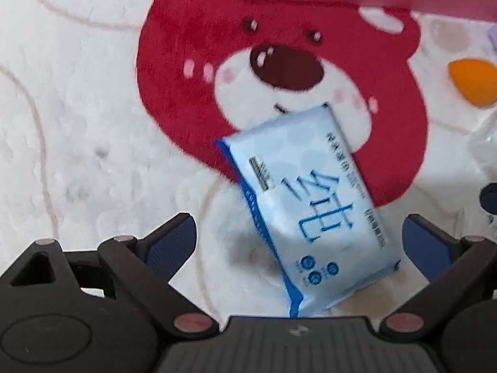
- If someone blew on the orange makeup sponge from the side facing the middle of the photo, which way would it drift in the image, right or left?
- Right
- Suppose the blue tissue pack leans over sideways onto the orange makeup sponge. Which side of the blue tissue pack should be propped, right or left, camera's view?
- Right
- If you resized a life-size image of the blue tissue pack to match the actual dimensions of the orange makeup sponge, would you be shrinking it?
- Yes
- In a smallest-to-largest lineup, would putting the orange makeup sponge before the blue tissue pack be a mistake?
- No
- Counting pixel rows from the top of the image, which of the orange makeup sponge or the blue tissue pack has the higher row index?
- The blue tissue pack
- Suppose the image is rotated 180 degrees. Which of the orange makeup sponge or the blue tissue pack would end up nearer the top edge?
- The blue tissue pack
